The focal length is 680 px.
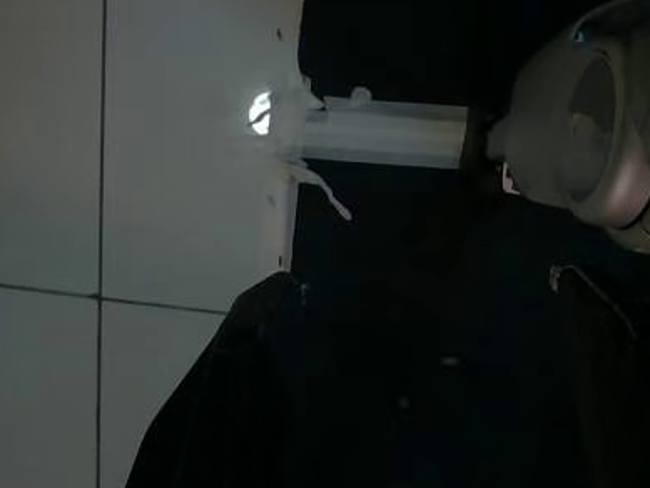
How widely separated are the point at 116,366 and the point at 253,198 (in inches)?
9.86

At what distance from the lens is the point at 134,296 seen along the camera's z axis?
0.731 m

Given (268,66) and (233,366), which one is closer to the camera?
(233,366)

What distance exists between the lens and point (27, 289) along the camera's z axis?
0.739 metres

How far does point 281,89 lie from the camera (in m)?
0.627

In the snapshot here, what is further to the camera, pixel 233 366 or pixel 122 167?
pixel 122 167

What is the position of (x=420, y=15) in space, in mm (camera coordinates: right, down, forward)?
(84, -200, 581)

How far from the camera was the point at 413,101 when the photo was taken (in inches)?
24.01

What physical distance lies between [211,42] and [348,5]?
0.434ft

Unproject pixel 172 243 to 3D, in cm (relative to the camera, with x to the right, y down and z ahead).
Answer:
(-15.3, -0.2, 70.4)

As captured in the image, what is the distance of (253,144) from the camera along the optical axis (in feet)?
2.147

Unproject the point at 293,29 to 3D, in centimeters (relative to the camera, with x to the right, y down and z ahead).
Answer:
(-2.8, -19.4, 60.6)

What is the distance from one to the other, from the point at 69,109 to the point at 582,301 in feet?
2.127

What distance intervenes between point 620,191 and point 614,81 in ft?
0.143

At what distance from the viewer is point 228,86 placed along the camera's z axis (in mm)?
634

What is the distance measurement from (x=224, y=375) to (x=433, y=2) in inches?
21.77

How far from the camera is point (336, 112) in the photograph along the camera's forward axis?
0.621 metres

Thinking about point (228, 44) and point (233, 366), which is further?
point (228, 44)

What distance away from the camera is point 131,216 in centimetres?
69.9

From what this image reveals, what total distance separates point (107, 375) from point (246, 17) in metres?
0.414

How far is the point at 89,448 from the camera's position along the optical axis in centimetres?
79.9
